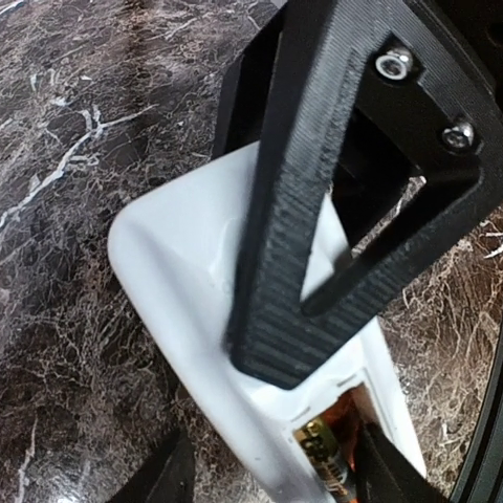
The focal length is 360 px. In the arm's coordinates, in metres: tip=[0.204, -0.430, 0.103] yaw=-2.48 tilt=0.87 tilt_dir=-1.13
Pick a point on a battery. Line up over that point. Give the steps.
Battery: pixel (315, 439)
Going straight down, the gripper lands at: (275, 443)
Offset right in the image ≈ 0.005 m
Offset up in the image ≈ 0.002 m
Image right, in the arm's axes = (cos(yaw), sin(yaw)) = (cos(-2.48), sin(-2.48)) = (-0.789, -0.614)
Image up, in the arm's axes = (-sin(yaw), cos(yaw)) = (0.614, -0.789)
Move = offset right × image right + offset up × image up = 0.005 × (-0.789, -0.614) + 0.002 × (0.614, -0.789) = (-0.003, -0.005) m
New position = tip + move = (0.204, -0.430) + (-0.003, -0.005) = (0.201, -0.435) m
Distance to move = √((-0.003)² + (-0.005)²) = 0.006 m
Already lined up (within 0.02 m)? 0.006 < 0.02, so yes
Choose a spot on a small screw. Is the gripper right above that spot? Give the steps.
Small screw: pixel (395, 63)
Going straight down, the gripper lands at: (275, 443)
Offset right in the image ≈ 0.005 m
Offset up in the image ≈ 0.066 m
Image right, in the arm's axes = (cos(yaw), sin(yaw)) = (cos(-2.48), sin(-2.48)) = (-0.789, -0.614)
Image up, in the arm's axes = (-sin(yaw), cos(yaw)) = (0.614, -0.789)
Move = offset right × image right + offset up × image up = 0.005 × (-0.789, -0.614) + 0.066 × (0.614, -0.789) = (0.037, -0.055) m
New position = tip + move = (0.204, -0.430) + (0.037, -0.055) = (0.241, -0.485) m
Distance to move = √(0.037² + (-0.055)²) = 0.066 m
Lined up (within 0.02 m)? 0.066 ≥ 0.02, so no
